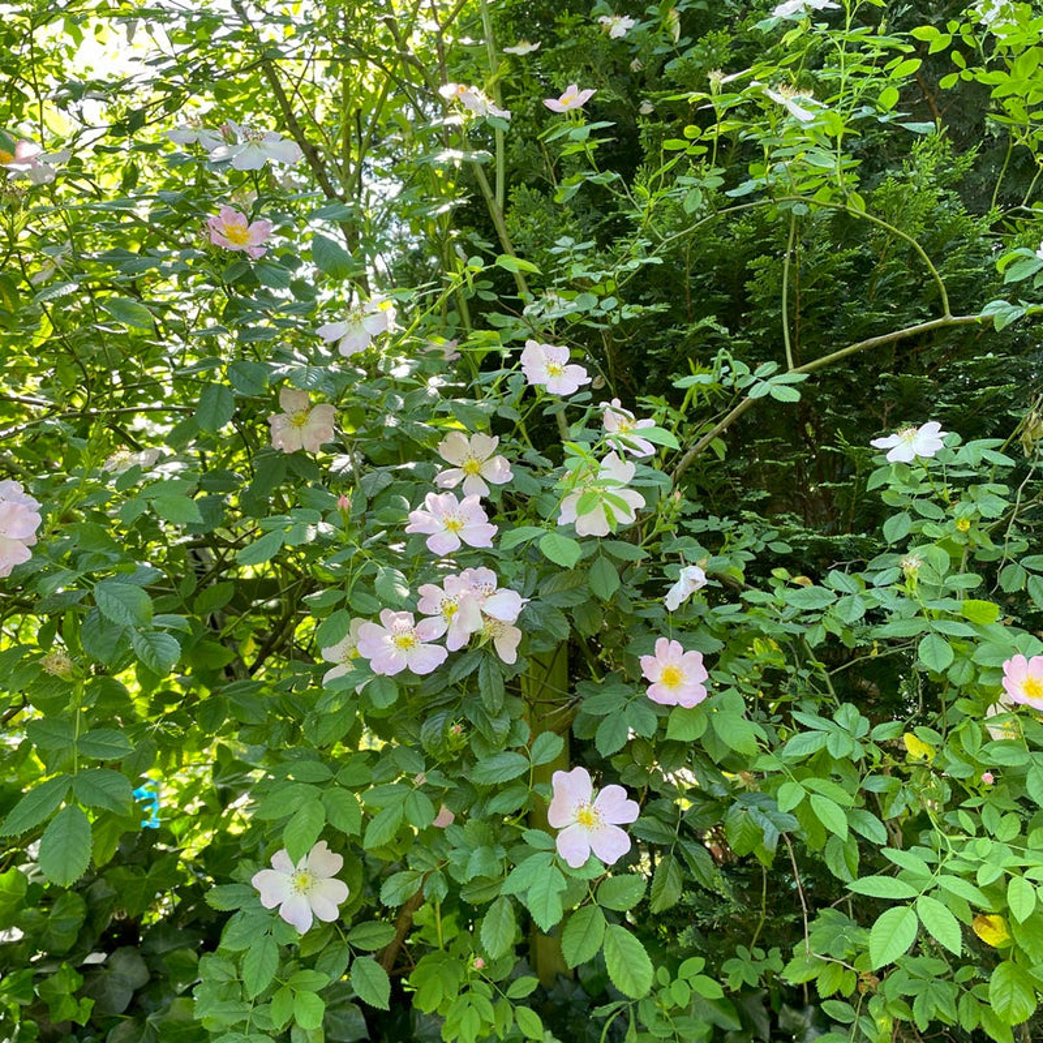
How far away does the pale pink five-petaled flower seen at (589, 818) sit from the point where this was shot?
~65.3cm

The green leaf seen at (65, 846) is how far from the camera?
~59.5cm

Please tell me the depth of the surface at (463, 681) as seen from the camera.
~70.2cm

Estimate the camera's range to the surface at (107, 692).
~69.6cm

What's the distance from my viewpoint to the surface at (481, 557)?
~72.8cm

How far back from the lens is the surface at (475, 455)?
~75.6cm

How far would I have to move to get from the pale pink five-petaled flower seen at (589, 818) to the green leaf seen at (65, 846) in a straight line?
~27.3cm

